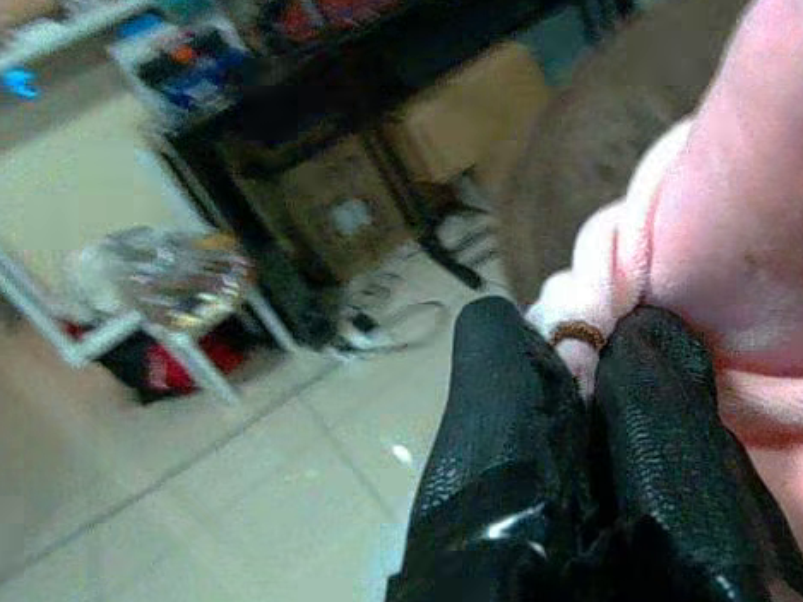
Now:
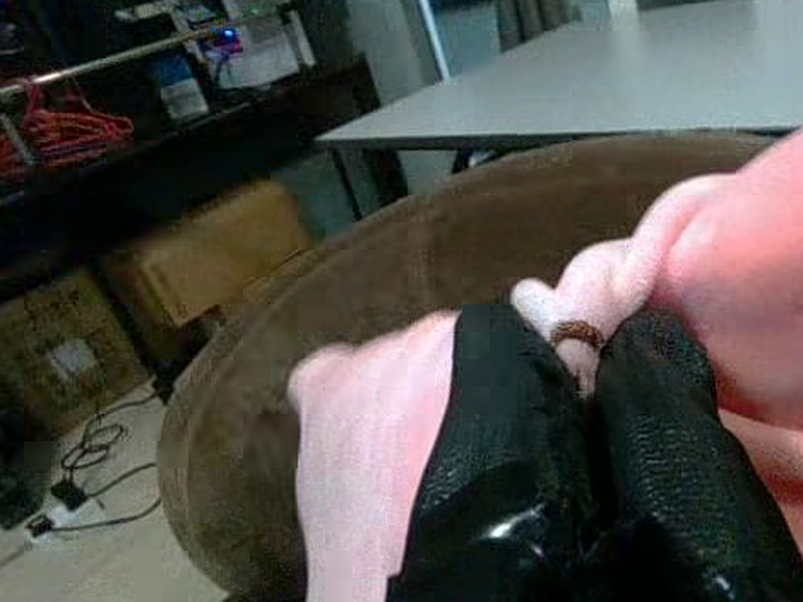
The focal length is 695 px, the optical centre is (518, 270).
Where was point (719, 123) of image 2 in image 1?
out of view
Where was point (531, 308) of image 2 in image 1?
on the gripper
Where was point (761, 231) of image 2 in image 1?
moved
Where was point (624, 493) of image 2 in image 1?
on the gripper
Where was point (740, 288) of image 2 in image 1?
moved
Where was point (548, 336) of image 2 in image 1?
on the gripper
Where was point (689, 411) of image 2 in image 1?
on the gripper
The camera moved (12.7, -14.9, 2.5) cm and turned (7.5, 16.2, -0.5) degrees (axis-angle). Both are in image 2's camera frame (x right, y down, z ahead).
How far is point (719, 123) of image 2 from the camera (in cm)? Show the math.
In image 1: out of view, so can't triangulate
Depth ≈ 62.5 cm
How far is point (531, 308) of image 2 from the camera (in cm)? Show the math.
In image 1: it moves with the camera, so can't triangulate
Depth ≈ 9.6 cm
